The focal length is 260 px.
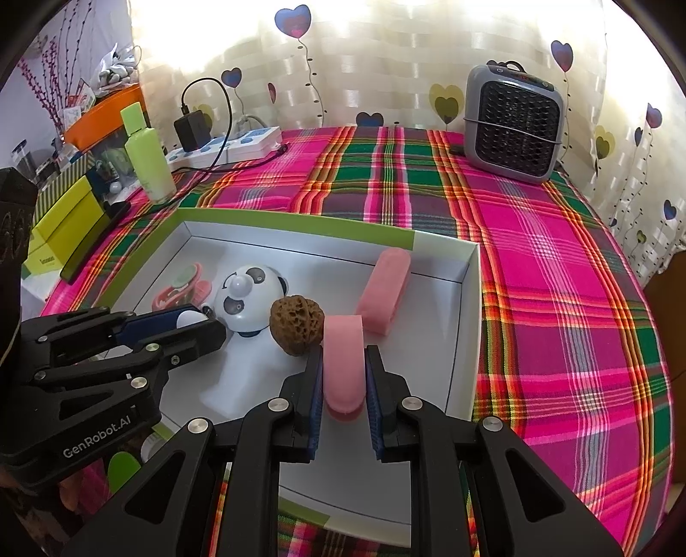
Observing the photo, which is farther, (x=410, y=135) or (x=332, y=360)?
(x=410, y=135)

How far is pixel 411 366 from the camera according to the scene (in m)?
0.129

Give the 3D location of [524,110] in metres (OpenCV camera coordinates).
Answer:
(0.191, -0.184, 0.176)

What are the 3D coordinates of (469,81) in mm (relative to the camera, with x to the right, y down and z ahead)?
(139, -223, 193)

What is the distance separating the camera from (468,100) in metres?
0.210

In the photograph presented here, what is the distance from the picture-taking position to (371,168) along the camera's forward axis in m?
0.271

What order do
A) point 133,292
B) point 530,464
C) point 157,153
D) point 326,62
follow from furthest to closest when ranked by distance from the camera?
point 326,62, point 157,153, point 133,292, point 530,464

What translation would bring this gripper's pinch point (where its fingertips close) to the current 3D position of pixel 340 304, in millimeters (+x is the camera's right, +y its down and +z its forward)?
(-1, -26, 29)

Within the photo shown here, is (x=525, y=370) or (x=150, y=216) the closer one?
(x=525, y=370)

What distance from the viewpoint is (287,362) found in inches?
5.46

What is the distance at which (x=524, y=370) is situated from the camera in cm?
11.7

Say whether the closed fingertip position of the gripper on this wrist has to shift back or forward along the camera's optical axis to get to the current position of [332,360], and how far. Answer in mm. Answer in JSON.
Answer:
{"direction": "back", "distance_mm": 19}

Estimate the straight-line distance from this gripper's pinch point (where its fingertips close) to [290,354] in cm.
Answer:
2.8

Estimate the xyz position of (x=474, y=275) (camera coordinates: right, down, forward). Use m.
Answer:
(0.070, -0.006, 0.125)

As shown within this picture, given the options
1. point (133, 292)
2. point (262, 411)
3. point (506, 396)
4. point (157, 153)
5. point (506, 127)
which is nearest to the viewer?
point (262, 411)

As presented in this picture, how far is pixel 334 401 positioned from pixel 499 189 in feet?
0.868

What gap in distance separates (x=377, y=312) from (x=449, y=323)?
47 millimetres

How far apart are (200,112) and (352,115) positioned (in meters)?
0.262

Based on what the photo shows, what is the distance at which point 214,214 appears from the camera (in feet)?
0.617

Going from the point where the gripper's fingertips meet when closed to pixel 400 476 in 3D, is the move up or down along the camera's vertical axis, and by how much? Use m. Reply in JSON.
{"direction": "down", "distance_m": 0.049}

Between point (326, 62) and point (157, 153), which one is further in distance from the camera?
point (326, 62)

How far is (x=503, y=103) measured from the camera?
0.183 metres

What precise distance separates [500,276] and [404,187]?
129 millimetres

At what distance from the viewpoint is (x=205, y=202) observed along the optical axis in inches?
10.38

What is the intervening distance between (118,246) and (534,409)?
431 millimetres

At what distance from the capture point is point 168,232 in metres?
0.195

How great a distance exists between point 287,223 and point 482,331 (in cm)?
14.0
